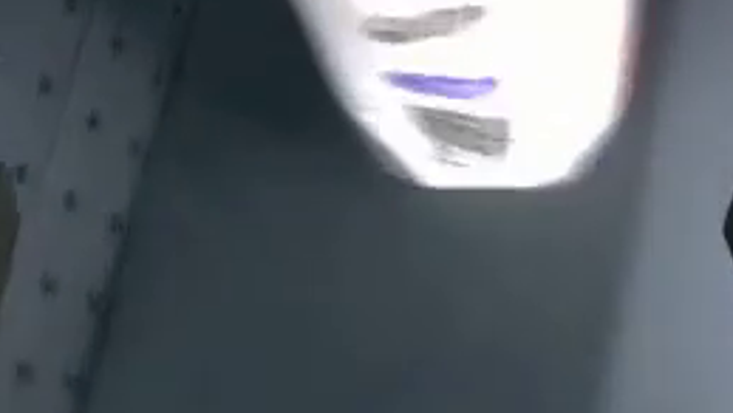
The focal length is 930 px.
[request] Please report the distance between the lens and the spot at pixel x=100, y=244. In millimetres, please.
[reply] 281 mm
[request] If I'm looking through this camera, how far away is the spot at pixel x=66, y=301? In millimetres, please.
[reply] 268 mm
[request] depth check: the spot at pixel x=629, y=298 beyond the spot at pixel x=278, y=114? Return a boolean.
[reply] False
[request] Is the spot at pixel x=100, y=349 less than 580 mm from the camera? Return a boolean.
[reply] True
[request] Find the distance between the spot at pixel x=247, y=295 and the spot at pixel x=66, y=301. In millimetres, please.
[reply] 54 mm
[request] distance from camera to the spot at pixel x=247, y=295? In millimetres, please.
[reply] 282 mm
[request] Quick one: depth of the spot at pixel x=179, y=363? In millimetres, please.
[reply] 281 mm
